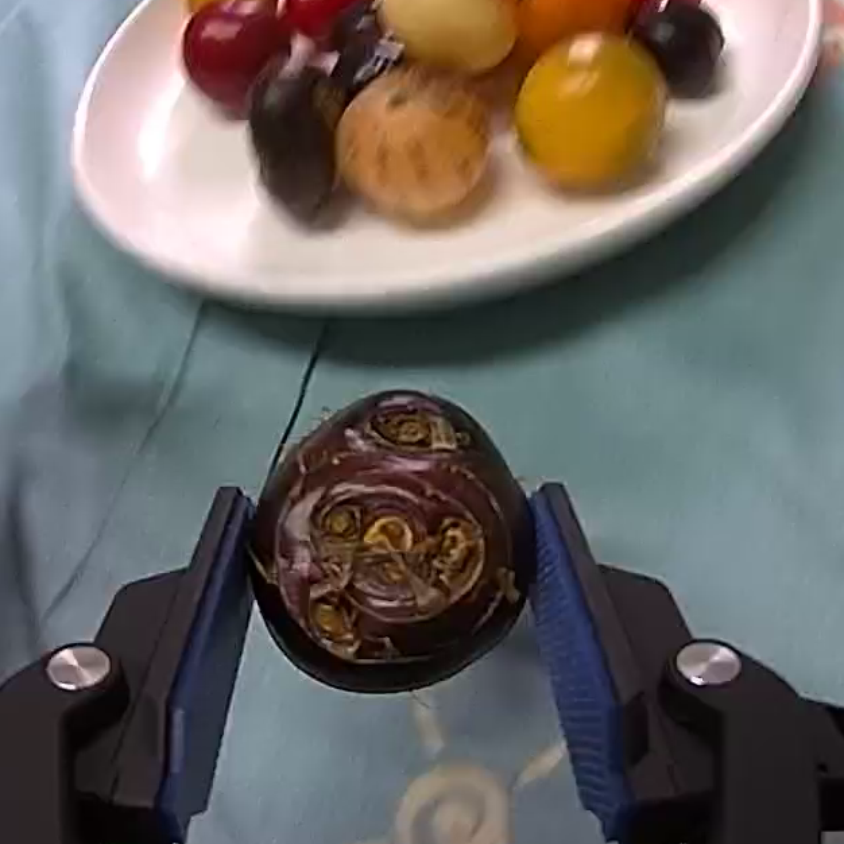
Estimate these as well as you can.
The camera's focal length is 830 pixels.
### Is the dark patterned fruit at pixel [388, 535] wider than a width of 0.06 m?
no

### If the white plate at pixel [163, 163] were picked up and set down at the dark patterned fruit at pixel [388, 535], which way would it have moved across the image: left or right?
right

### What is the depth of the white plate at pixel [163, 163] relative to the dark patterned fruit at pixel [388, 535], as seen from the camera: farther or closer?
farther

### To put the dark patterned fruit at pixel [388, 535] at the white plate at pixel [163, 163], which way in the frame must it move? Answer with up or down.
up

